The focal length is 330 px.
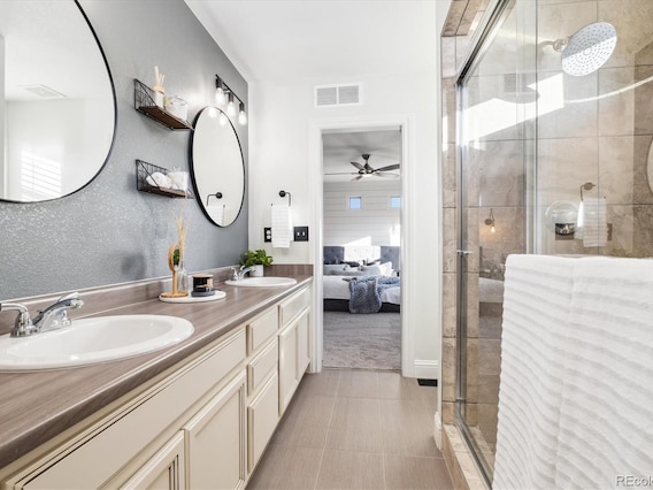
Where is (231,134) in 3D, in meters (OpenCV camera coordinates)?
(-0.75, -0.87, 2.59)

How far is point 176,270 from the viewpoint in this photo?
1601 mm

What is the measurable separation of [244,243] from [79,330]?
1958 mm

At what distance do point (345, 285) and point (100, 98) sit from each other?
416 cm

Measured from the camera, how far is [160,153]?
5.69 ft

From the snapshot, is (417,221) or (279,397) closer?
(279,397)

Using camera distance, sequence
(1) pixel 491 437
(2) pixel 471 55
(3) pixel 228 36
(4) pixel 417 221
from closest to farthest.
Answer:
(1) pixel 491 437, (2) pixel 471 55, (3) pixel 228 36, (4) pixel 417 221

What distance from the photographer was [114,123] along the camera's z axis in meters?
1.38

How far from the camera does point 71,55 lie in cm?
121

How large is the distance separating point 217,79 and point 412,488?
2683 millimetres

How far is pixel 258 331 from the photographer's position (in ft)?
4.79

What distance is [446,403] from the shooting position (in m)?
1.83

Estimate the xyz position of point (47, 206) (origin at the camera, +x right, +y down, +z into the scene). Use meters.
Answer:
(-0.93, -0.13, 1.09)

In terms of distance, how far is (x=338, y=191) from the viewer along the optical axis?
23.9 ft

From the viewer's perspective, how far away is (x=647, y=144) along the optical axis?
1483 mm

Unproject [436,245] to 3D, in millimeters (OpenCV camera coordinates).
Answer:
(926, 4, 2812)

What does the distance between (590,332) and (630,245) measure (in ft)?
4.24

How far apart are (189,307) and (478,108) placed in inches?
66.8

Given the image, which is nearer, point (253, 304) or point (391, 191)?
point (253, 304)

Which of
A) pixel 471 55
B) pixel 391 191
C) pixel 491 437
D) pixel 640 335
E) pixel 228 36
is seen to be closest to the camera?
pixel 640 335

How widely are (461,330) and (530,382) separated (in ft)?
3.52

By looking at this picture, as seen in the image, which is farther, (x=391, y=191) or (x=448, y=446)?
(x=391, y=191)

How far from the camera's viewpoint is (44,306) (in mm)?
1061
